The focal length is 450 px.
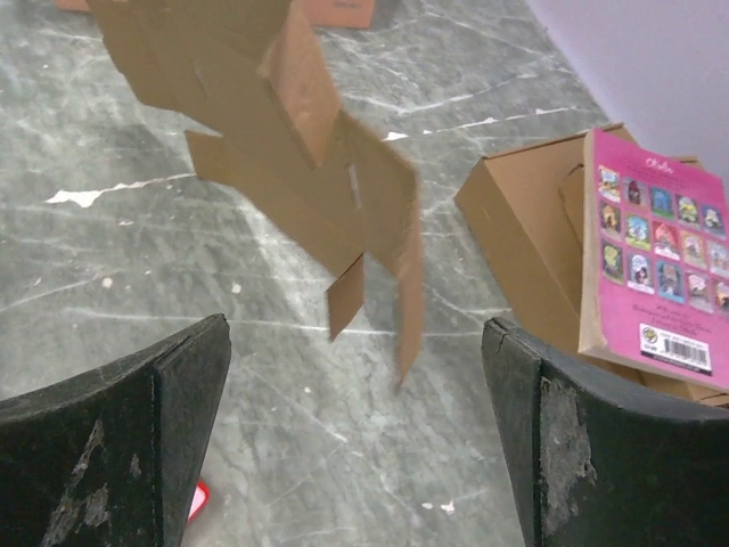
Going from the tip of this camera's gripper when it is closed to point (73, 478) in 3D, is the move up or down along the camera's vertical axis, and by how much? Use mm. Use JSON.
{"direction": "down", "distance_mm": 17}

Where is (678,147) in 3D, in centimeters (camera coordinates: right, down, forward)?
(34.4, -13.8, 49.9)

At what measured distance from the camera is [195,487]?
120 mm

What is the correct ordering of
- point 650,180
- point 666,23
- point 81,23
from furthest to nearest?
point 666,23 > point 81,23 > point 650,180

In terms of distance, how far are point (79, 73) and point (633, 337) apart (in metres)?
0.516

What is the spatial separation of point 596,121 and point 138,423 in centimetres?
59.6

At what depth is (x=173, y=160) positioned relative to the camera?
0.395 m

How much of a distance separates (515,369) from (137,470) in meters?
0.089

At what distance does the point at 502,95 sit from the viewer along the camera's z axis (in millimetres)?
528

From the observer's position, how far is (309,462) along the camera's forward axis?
312 mm

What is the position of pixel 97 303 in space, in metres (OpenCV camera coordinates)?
(-0.203, 0.025, 0.328)

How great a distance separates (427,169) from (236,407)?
285mm

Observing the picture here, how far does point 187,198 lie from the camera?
0.381 m

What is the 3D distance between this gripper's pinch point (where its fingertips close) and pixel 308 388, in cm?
20.3

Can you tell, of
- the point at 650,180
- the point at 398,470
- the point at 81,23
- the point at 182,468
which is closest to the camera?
the point at 182,468

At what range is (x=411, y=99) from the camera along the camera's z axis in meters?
0.491

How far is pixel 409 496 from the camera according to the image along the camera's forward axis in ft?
1.039

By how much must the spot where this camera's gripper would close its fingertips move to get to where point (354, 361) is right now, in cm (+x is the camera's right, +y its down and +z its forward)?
(-1.1, 5.5, 20.1)

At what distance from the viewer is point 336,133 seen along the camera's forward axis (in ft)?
0.630

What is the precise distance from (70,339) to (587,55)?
64.7 centimetres

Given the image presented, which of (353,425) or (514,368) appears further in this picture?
(353,425)

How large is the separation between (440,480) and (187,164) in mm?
334

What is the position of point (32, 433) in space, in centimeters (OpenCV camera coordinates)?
(-4.9, 2.3, 6.3)

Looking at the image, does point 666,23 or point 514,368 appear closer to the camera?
point 514,368

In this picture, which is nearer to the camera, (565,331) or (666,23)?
(565,331)

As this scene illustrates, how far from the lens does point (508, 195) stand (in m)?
0.378

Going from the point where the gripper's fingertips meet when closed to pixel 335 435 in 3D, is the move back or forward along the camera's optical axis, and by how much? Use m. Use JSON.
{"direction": "forward", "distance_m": 0.174}
